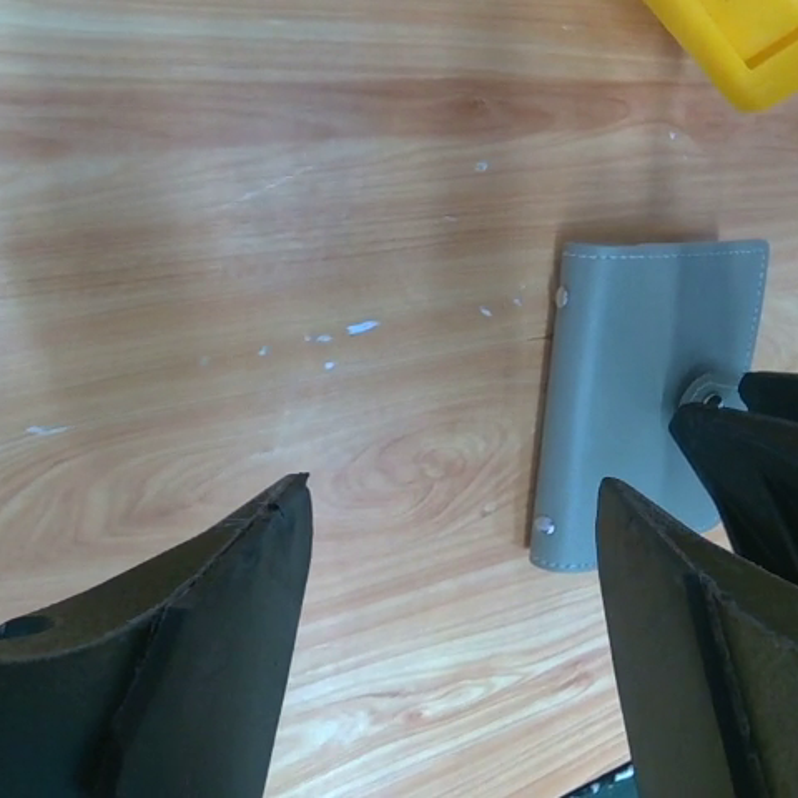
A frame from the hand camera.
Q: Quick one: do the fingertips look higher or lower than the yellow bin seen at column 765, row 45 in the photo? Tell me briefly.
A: In the photo, the fingertips appear lower than the yellow bin seen at column 765, row 45.
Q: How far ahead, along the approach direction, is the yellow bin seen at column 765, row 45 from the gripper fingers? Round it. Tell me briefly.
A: Approx. 0.10 metres.
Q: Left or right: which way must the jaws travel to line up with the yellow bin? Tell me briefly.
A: Right, I think.
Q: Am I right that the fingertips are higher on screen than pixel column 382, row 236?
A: No.
